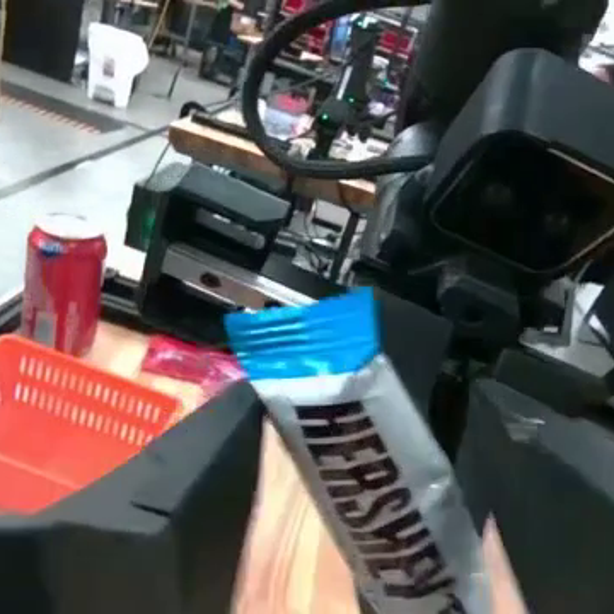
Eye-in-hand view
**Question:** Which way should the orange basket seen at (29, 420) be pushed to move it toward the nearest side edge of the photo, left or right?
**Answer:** left

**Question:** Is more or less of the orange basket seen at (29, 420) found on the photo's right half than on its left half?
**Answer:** less

